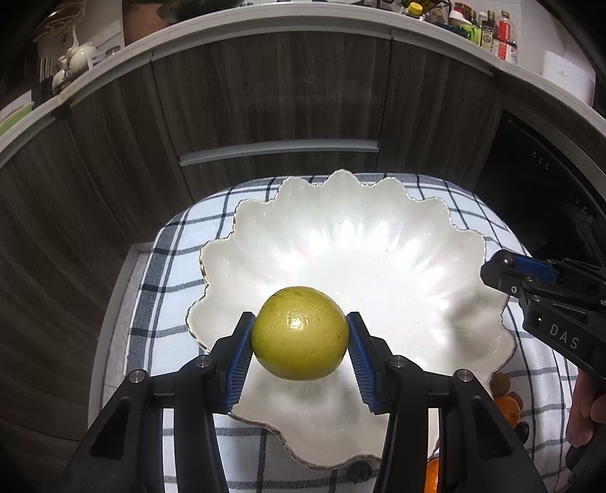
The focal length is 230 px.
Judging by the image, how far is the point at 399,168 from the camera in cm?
65.5

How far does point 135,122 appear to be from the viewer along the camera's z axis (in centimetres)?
45.4

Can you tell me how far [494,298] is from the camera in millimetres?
166

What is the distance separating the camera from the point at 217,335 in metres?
0.16

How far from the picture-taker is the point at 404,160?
2.072 feet

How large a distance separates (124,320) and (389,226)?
96.9 cm

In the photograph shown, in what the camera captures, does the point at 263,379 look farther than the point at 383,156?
No

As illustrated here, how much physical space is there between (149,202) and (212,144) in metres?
0.34

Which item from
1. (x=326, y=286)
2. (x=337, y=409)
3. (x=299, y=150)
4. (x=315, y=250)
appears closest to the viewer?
(x=337, y=409)

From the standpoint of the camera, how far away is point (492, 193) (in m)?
0.56

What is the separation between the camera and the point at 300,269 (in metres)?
0.25

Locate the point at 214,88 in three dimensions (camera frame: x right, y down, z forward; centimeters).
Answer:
(-21.1, -42.1, 43.7)

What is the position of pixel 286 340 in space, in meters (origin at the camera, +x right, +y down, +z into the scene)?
(-0.006, 0.034, 0.094)

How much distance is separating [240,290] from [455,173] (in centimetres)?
82.3

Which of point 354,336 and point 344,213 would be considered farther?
point 344,213

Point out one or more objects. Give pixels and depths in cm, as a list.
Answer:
- round fruit (299,332): 9.5 cm
- bowl (341,243): 27.1 cm

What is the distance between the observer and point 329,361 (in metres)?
0.10

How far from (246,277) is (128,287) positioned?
0.91 metres
